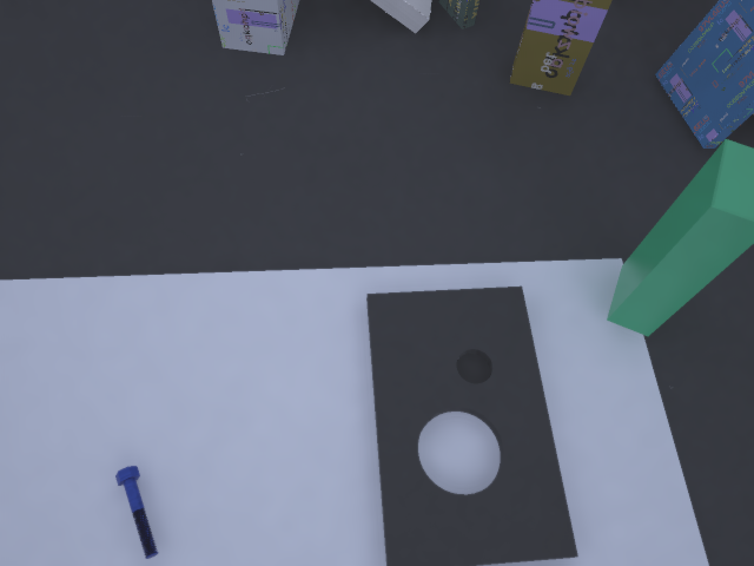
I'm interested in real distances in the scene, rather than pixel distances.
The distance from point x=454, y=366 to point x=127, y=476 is 0.171 meters.
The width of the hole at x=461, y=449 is 0.043 meters.
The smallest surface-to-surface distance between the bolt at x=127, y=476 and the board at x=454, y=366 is 0.105 meters.
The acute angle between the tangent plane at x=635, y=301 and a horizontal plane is 90 deg.
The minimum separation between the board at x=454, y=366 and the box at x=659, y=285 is 0.047 meters.
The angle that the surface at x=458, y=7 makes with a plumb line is 0 deg.
